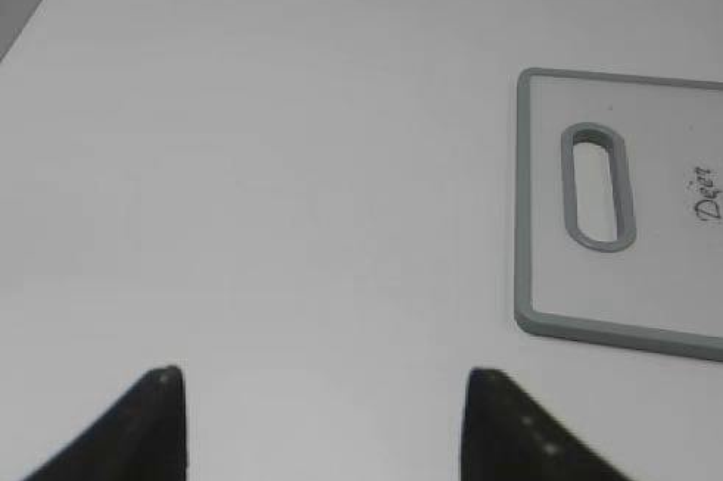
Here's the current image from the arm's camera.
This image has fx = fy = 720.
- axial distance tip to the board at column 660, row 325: 24 cm
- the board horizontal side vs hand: right
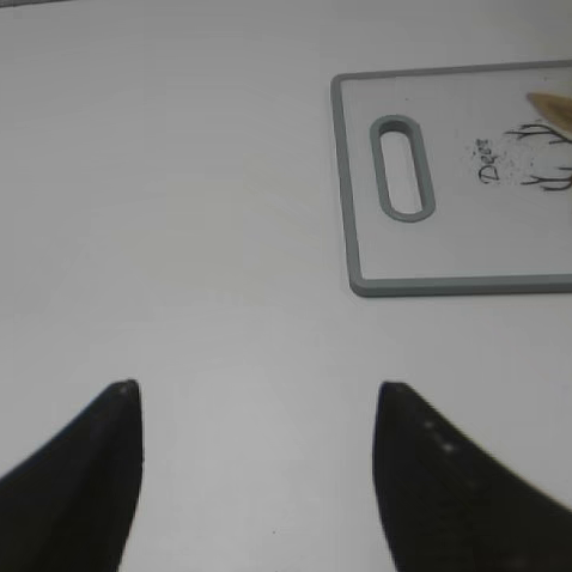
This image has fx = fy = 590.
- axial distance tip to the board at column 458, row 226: 30 cm
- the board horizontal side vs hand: right
